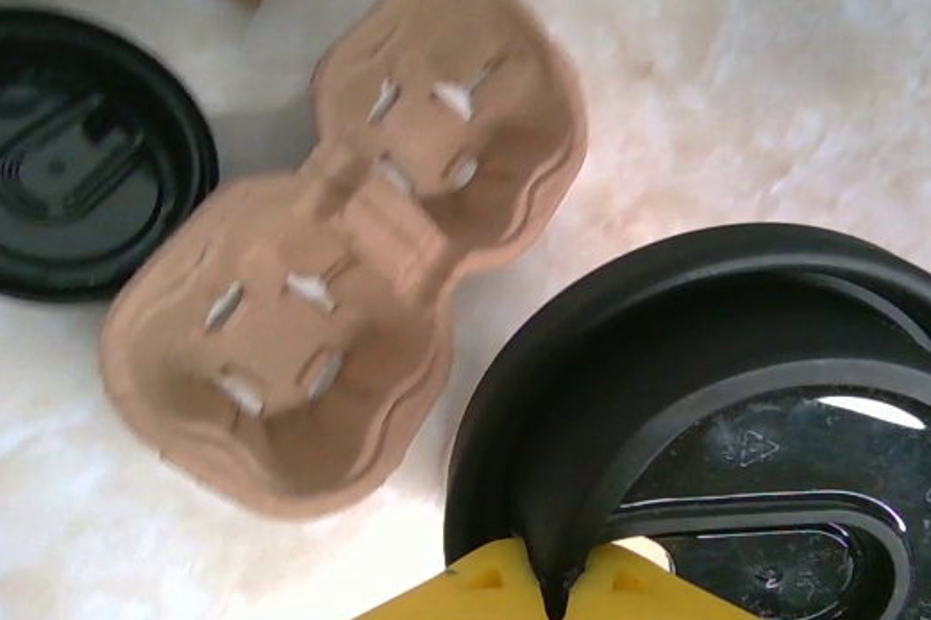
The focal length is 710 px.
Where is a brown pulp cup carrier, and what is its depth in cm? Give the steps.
Pixel: (279, 340)
Opposite edges: (182, 467), (549, 42)
Apparent size = √((549 − 182)² + (467 − 42)²) = 562 px
Physical size ≈ 21.0 cm
Distance = focal length × physical size / apparent size = 710 × 21.0 / 562 = 26.5 cm
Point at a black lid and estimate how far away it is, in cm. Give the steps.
Pixel: (104, 156)
Opposite edges: (104, 31), (104, 297)
Apparent size = 297 − 31 = 266 px
Physical size ≈ 8.4 cm
Distance = focal length × physical size / apparent size = 710 × 8.4 / 266 = 22.4 cm
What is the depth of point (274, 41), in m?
0.277
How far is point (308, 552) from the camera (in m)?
0.284
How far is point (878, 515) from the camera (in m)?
0.091
